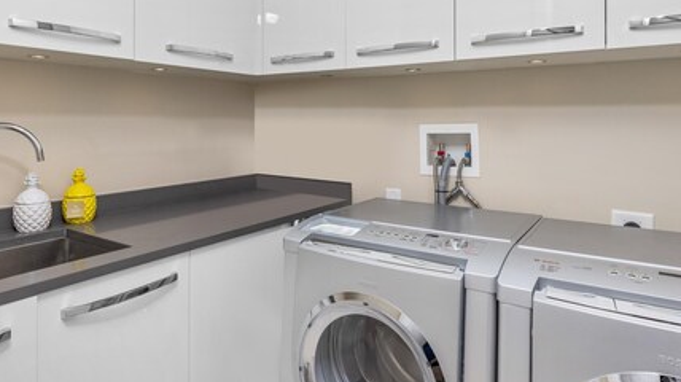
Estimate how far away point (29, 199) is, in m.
1.412
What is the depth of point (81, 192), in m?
1.533
